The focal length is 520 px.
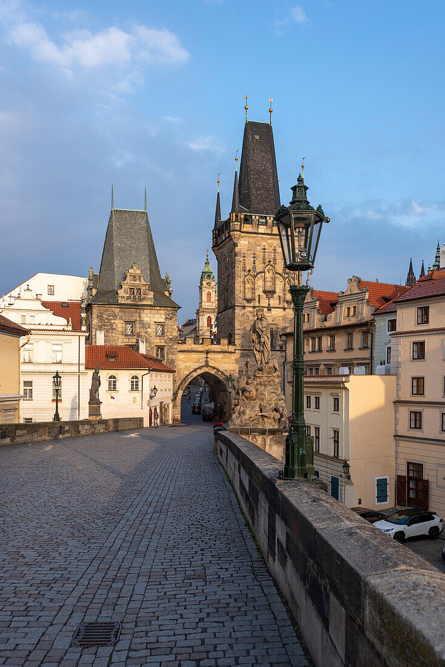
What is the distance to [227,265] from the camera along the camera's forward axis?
57.3 metres

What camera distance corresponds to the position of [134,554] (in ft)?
20.4

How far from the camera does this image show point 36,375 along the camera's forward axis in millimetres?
35443

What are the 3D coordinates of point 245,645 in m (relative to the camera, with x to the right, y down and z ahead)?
(0.17, 2.35, 3.91)

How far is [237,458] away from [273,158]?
182ft

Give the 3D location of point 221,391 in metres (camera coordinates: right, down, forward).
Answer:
(-0.10, 6.15, 54.98)

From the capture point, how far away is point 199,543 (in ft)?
22.0

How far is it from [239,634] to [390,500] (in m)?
26.5

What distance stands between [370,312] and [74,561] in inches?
1270

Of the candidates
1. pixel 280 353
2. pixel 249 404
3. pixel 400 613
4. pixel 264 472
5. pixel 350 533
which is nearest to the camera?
pixel 400 613

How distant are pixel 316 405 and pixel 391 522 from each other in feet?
33.0

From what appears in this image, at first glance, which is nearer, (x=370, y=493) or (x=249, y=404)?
(x=249, y=404)

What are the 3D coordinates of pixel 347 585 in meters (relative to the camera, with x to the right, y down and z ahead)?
(0.68, 1.36, 2.81)

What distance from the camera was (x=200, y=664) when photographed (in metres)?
3.66

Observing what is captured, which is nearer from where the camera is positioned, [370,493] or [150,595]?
[150,595]

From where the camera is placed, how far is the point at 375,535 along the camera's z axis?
10.7 feet

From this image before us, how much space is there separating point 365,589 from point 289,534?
1.99 meters

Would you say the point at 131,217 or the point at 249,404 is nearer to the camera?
the point at 249,404

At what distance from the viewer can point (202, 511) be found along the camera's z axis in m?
8.49

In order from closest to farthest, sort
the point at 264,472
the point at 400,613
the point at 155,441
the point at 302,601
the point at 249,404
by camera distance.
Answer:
the point at 400,613
the point at 302,601
the point at 264,472
the point at 249,404
the point at 155,441

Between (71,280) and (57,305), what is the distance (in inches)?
444

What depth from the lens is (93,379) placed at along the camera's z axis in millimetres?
28771

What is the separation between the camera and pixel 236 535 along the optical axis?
7.04m
